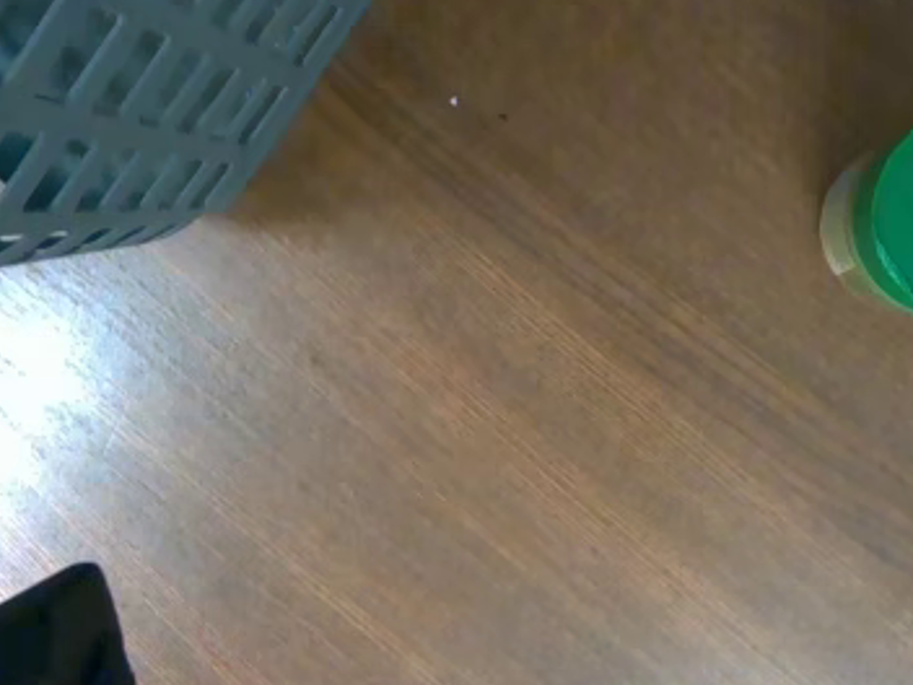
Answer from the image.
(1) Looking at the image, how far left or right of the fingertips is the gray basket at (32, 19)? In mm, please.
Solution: 113 mm to the left
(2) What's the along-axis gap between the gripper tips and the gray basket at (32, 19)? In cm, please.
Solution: 12.5 cm
